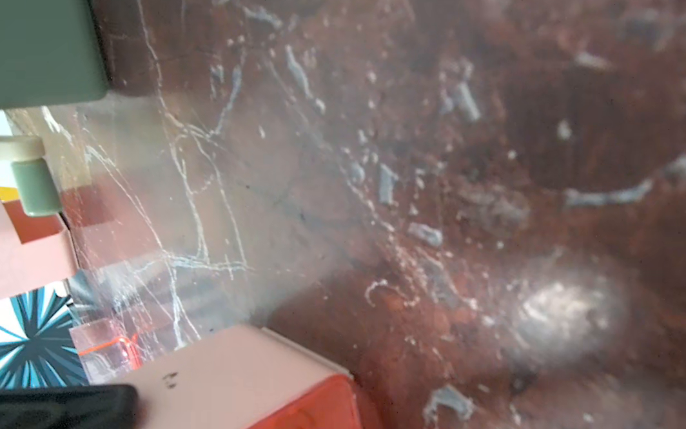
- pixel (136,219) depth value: 23.3 centimetres
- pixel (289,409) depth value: 9.5 centimetres
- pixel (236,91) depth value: 12.0 centimetres
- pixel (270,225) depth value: 12.5 centimetres
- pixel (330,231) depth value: 10.3 centimetres
